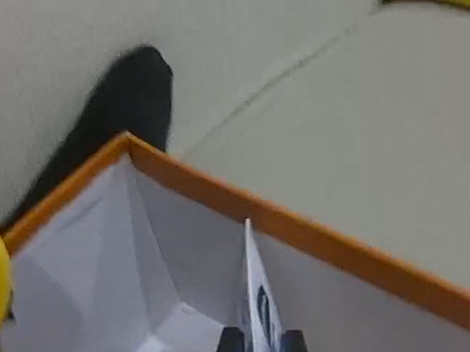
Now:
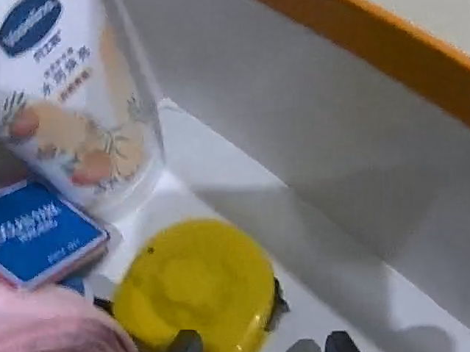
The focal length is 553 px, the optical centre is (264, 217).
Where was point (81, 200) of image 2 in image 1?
out of view
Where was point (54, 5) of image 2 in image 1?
moved
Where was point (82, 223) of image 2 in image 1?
out of view
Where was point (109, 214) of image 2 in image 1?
out of view
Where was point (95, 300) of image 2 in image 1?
out of view
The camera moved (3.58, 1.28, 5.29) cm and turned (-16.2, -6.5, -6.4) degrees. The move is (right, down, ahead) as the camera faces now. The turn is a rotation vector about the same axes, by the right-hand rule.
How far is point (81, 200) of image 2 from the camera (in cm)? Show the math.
Match in image 1: out of view, so can't triangulate
Depth ~ 19.9 cm
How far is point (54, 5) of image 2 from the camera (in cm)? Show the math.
Match in image 1: it moved, so can't triangulate
Depth ~ 15.7 cm
